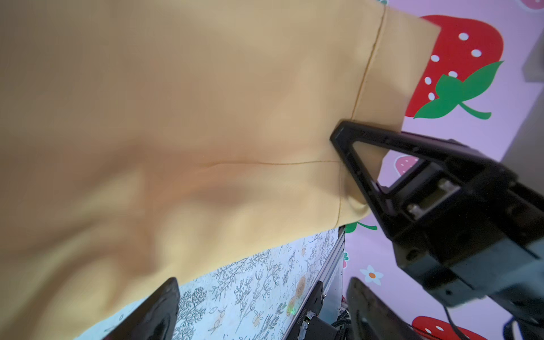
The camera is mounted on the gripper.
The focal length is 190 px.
Q1. how much to nudge the hand left or right for the tan cloth located at (172,108)
A rough figure will do.
A1. Left by 0.05 m

Q2. Distance the end effector must still advance to draw level with the tan cloth located at (172,108)? A rough figure will do.
A2. 0.04 m

